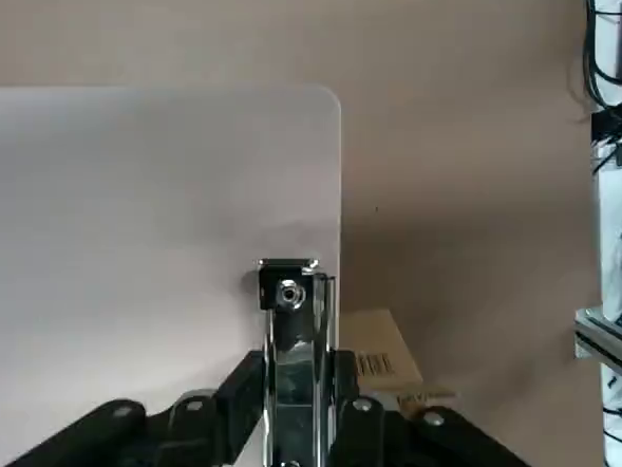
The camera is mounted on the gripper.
Under 0.07 meters from the camera, the metal clip located at x=295, y=369? Reply YES or NO.
NO.
the camera and point x=132, y=147 less than 0.38 meters apart? Reply YES or NO.
YES.
How far from the camera would you say point x=282, y=327 is?
0.141 meters.
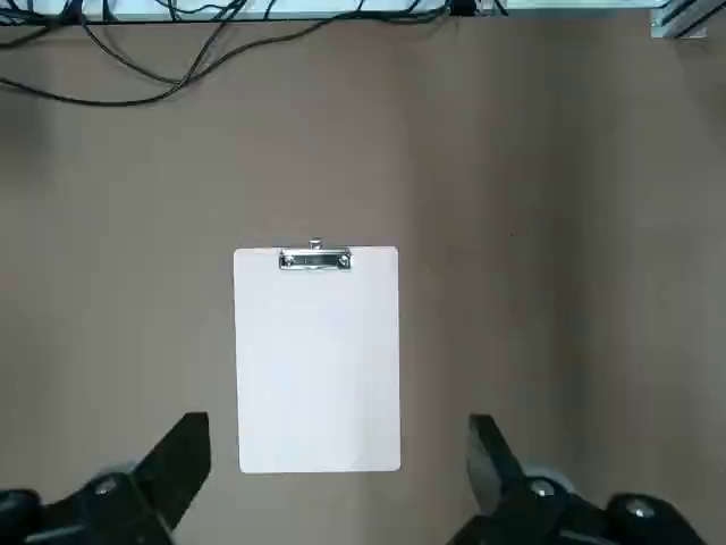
Under 0.25 meters from the camera, point x=69, y=262? Reply YES or NO.
NO.
the camera and the paper located at x=317, y=357 less than 1 meter apart? Reply YES or NO.
YES.
How far from the camera would you say point x=508, y=317 is?
0.603 meters.
